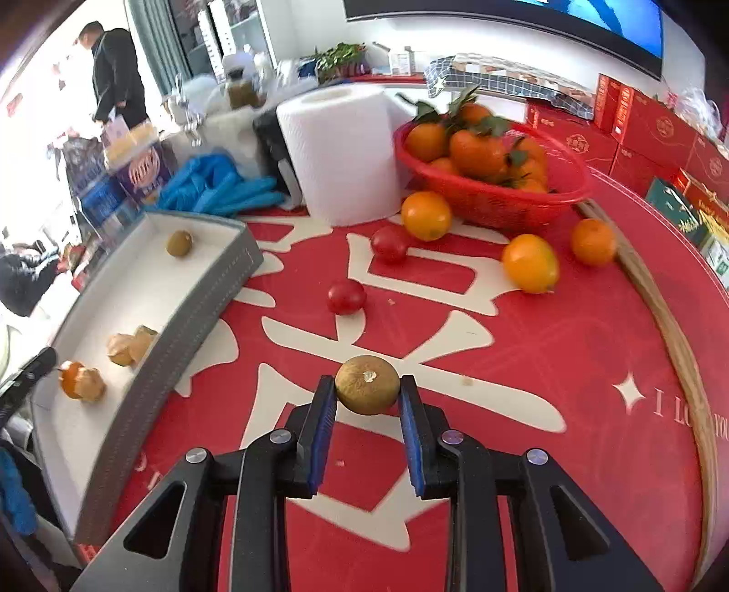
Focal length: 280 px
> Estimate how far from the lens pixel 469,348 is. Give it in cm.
Approximately 14 cm.
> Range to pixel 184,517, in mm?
It's about 41 mm away.
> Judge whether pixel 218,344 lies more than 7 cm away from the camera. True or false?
true
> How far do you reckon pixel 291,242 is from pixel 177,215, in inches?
About 5 in, straight-line.
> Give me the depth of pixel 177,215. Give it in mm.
Estimated at 217 mm.
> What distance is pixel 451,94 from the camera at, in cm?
It's roughly 106 cm from the lens.
